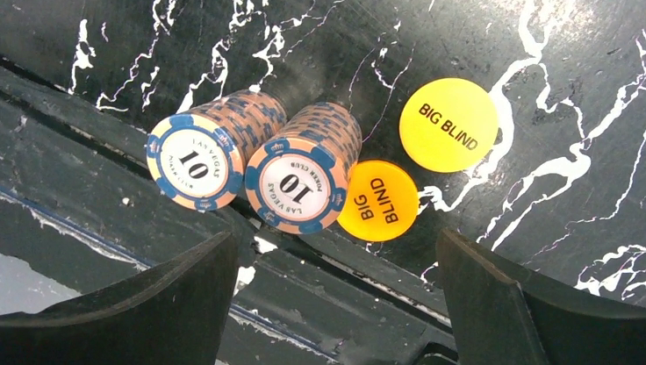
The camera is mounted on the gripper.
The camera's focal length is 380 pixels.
Work out whether the spot at [316, 301] or the spot at [450, 17] is the more distant one.
[a] the spot at [316, 301] [b] the spot at [450, 17]
Answer: a
Work out whether the spot at [74, 215] or the spot at [416, 45] is the more distant one.
[a] the spot at [74, 215] [b] the spot at [416, 45]
Answer: a
Would you say the spot at [631, 302] sits under 20in away from the camera?
[a] No [b] Yes
Answer: b
Say whether the spot at [382, 34] is located less than 4in from the camera that shot this.
[a] Yes [b] No
Answer: b
